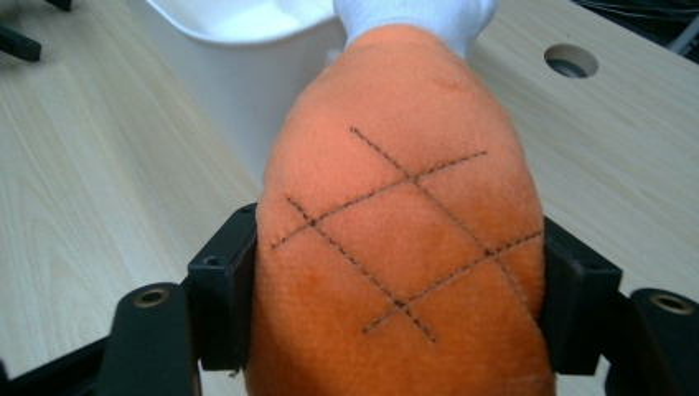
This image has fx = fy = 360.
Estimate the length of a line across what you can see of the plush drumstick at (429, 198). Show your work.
True size ≈ 5.9 cm
Edge pixels: (261, 198), (536, 198)
Apparent size = 536 − 261 = 275 px
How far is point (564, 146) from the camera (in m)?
0.292
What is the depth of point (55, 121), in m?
0.310
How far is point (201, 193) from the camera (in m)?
0.273
